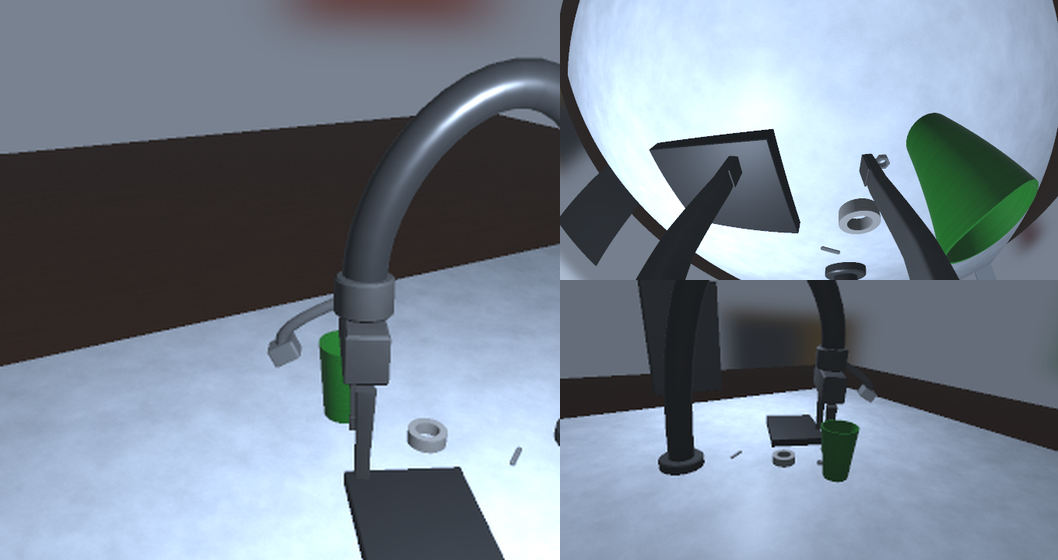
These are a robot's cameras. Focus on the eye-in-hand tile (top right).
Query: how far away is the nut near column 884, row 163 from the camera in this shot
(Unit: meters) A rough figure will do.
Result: 0.17 meters
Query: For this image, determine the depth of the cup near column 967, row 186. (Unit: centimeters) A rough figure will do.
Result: 6 centimeters
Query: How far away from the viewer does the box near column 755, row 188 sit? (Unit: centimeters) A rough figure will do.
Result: 18 centimeters
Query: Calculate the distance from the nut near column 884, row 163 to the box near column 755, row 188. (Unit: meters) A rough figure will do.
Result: 0.14 meters
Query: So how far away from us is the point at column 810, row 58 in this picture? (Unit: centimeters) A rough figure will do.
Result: 13 centimeters
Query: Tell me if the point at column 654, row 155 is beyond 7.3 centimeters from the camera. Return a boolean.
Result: true
